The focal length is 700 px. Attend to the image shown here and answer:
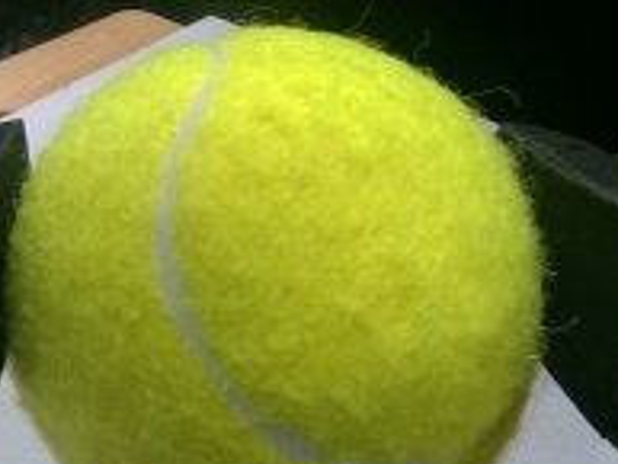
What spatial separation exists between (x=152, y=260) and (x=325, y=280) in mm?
18

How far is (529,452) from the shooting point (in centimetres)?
33.8

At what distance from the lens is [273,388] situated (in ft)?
0.238

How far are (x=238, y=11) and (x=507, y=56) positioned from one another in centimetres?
63.4

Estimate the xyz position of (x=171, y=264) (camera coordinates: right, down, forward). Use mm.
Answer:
(-15, 3, 73)

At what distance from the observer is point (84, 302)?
7.7 cm

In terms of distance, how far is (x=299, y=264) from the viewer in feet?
0.238

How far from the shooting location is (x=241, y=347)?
72 millimetres

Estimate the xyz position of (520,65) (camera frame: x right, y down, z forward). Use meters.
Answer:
(0.323, -0.259, 1.131)

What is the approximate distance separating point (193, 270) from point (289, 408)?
1.8cm

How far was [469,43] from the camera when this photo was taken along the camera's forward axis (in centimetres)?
117.6

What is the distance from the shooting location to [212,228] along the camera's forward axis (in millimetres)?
73

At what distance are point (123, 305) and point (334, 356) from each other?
23 millimetres

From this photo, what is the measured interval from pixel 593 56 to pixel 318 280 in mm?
1094

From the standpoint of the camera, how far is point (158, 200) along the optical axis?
74 millimetres

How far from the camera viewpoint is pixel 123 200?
7.6 centimetres

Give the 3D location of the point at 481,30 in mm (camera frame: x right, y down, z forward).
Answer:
(270, -322, 1150)
